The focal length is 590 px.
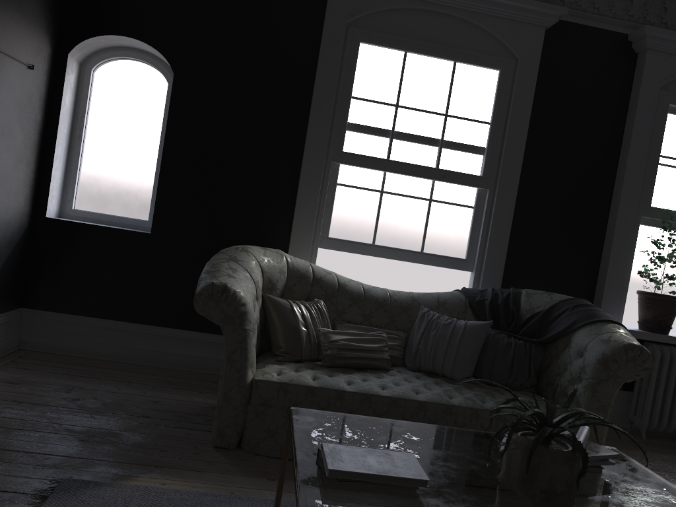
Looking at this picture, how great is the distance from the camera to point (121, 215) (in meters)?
5.10

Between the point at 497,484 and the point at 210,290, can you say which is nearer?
the point at 497,484

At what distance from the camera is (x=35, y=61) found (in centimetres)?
429

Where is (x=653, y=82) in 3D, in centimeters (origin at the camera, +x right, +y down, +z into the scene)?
(272, -158, 506)

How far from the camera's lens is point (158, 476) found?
284cm

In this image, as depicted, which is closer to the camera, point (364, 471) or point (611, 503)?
point (364, 471)

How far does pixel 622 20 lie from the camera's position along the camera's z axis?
5107mm

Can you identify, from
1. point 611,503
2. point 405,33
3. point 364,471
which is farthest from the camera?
point 405,33

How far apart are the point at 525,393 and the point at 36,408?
3097 mm

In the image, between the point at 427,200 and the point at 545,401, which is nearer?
the point at 545,401

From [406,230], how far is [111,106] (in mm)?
2750

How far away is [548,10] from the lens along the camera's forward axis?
4.81 meters

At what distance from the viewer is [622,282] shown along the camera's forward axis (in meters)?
5.14

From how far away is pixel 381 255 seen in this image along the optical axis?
497 centimetres

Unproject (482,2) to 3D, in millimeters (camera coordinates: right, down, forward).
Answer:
(1185, -2144, 4785)

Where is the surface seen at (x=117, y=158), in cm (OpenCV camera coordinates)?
(-191, -92, 507)

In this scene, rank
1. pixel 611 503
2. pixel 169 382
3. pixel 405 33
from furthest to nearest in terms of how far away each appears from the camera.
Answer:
pixel 405 33 > pixel 169 382 > pixel 611 503

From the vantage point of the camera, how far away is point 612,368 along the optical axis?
11.6ft

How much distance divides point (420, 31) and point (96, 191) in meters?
3.07

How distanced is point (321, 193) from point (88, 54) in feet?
7.51

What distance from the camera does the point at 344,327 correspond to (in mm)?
4191

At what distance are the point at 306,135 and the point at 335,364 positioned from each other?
6.48ft

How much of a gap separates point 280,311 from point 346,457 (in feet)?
6.98
